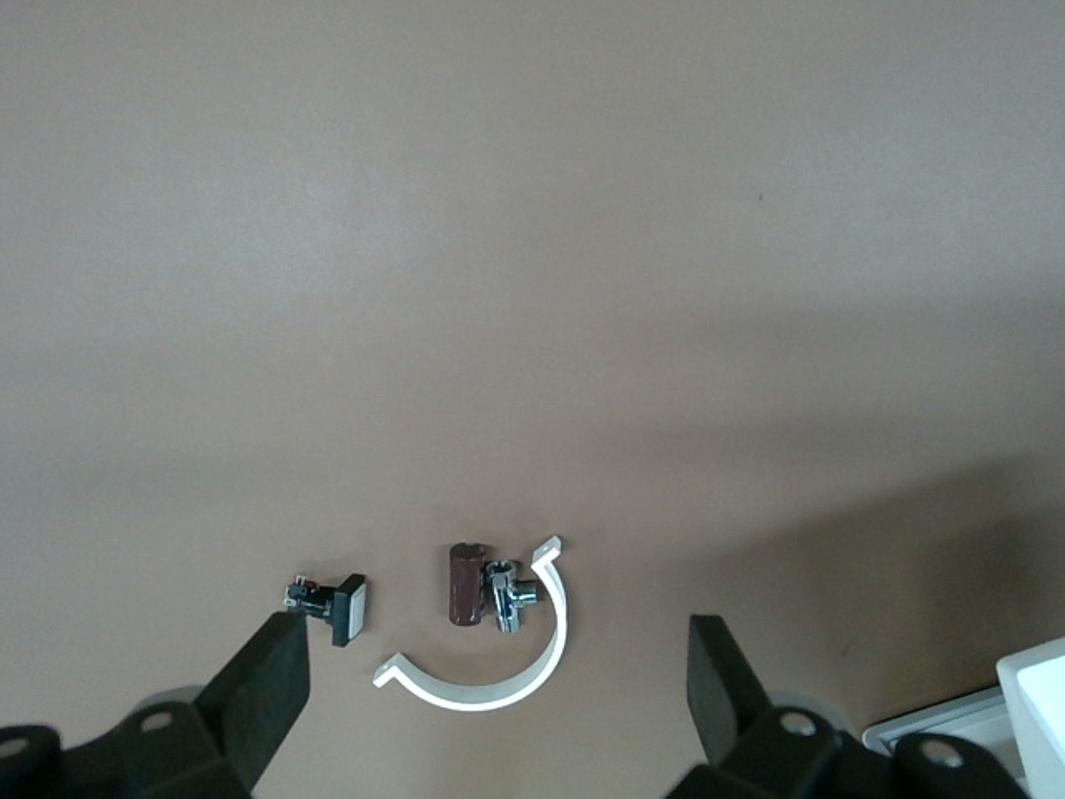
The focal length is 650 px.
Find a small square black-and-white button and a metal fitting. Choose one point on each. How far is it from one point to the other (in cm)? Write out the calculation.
Small square black-and-white button: at (340, 608), depth: about 51.8 cm
Metal fitting: at (506, 596), depth: about 52.6 cm
Difference in the image plane: about 13.4 cm
Depth difference = 52.6 - 51.8 = 0.8 cm
Straight-line distance = sqrt(difference in the image plane^2 + depth difference^2) = sqrt(13.4^2 + 0.8^2) = 13.4 cm
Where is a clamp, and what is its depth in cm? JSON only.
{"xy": [495, 696], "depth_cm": 54.8}
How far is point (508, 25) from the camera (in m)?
0.451
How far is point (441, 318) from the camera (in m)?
0.496
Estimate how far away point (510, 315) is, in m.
0.494
